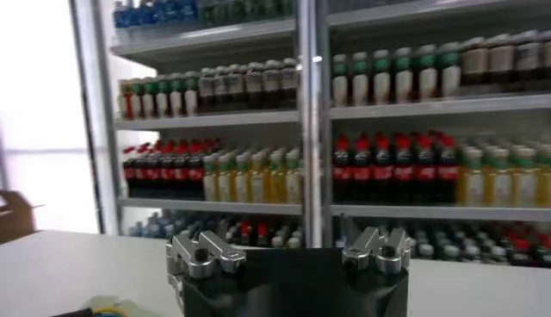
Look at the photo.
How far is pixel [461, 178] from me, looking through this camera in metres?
0.968
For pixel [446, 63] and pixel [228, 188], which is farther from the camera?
pixel [228, 188]
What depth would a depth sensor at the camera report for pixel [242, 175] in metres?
1.166
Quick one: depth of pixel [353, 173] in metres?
1.054
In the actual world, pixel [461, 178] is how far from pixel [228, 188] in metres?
0.864
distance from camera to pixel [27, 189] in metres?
2.436
